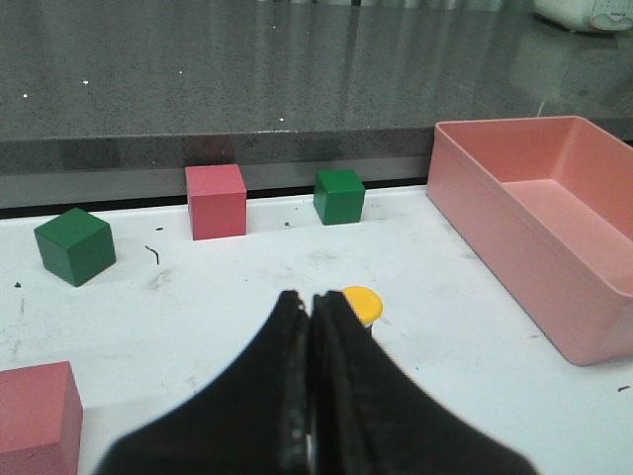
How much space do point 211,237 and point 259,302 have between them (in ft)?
0.362

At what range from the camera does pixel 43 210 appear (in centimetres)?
54.7

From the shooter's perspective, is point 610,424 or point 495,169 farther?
point 495,169

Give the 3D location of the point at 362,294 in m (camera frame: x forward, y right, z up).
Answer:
(0.391, 0.036, -0.064)

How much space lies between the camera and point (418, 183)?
2.236 feet

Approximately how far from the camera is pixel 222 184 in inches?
20.67

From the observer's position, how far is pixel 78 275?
46.0 centimetres

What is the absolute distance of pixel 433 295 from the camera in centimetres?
50.3

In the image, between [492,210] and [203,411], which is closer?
[203,411]

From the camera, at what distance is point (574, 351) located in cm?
44.2

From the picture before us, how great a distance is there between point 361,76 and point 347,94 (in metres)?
0.087

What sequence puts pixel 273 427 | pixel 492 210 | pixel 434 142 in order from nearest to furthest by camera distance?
pixel 273 427, pixel 492 210, pixel 434 142

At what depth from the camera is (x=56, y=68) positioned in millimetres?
641

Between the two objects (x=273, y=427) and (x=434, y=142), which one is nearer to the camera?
(x=273, y=427)

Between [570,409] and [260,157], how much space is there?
0.402 meters

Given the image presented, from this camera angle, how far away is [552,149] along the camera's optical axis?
0.703m

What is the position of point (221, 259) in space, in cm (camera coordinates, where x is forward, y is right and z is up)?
(51.7, -10.2, -4.7)

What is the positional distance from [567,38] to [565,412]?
100.8 cm

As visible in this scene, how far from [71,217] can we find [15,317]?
3.97 inches

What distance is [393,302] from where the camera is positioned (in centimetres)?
49.0

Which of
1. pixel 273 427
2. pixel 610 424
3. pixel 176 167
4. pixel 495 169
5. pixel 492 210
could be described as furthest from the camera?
pixel 495 169

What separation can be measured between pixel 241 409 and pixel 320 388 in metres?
0.036

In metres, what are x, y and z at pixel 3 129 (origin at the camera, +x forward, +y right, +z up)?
(0.503, -0.323, 0.089)
